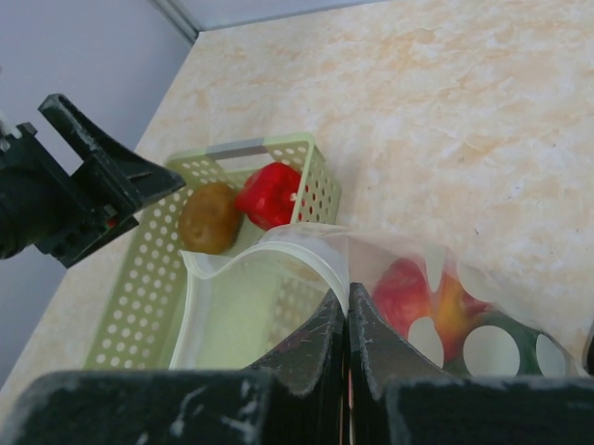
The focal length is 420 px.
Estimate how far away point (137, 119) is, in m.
0.743
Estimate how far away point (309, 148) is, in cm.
40.9
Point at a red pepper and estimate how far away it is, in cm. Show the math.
Position in the image: (267, 197)
Edge pixels: (254, 222), (291, 168)
Apparent span = √((291 - 254)² + (222 - 168)²) = 65 px
Physical span ≈ 6.9 cm
Depth = focal length × physical span / apparent span = 420 × 6.9 / 65 = 44.6 cm
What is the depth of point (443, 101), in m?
0.467
